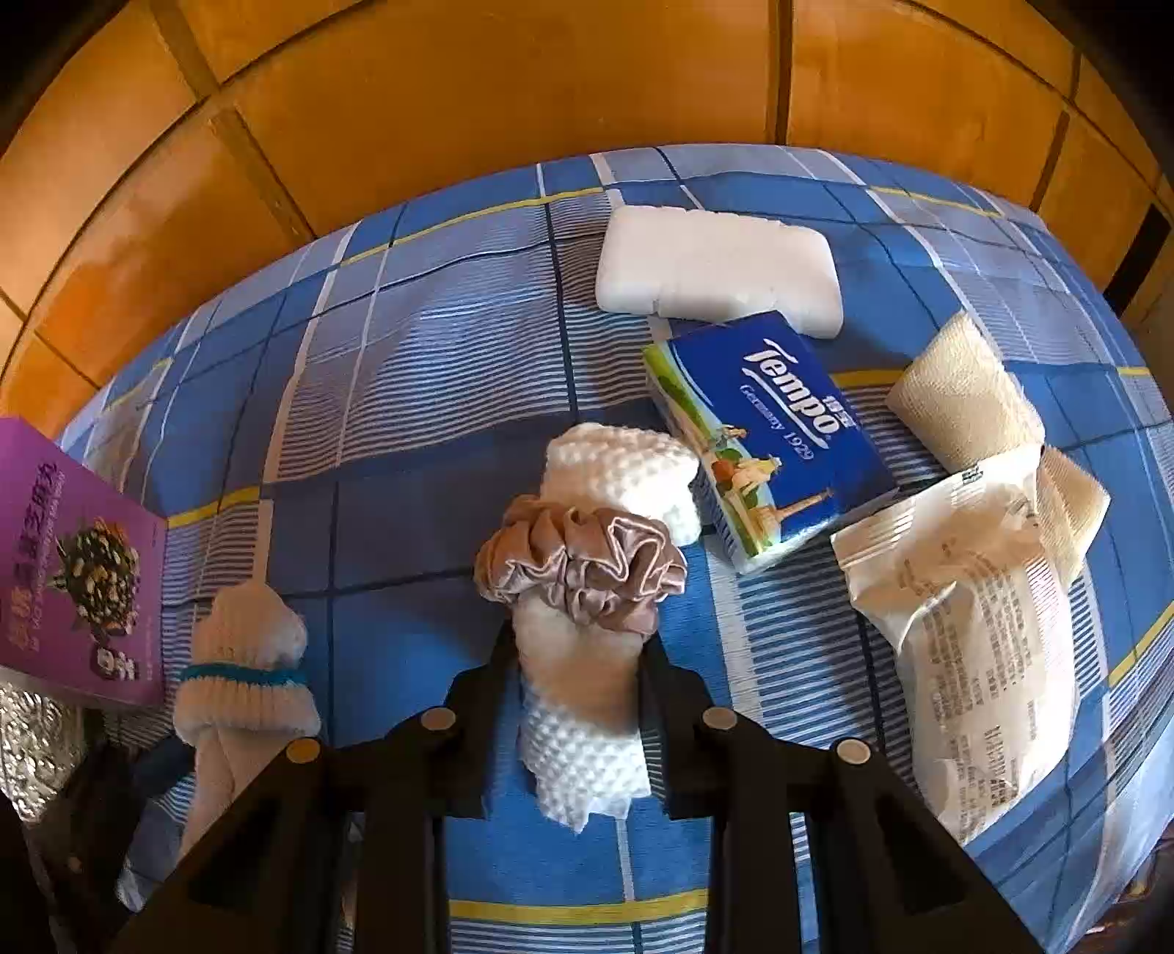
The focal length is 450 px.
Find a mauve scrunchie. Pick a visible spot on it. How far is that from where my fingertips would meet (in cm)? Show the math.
Where the fingertips would meet: pixel (580, 635), depth ≈ 12.9 cm
Mauve scrunchie: pixel (605, 568), depth ≈ 10.1 cm
Forward = object depth − fingertip depth = 10.1 − 12.9 = -2.8 cm
Right of the fingertips ≈ 0.5 cm
Down from the fingertips ≈ -2.4 cm
Total distance = √(forward² + right² + down²) = √((-2.8)² + 0.5² + (-2.4)²) = 3.7 cm
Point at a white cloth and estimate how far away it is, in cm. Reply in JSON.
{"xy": [670, 263], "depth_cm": 15.1}
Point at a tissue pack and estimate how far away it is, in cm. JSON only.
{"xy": [792, 468], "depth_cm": 11.1}
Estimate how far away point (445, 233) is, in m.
0.217
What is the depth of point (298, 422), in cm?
17.9
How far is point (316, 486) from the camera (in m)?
0.163
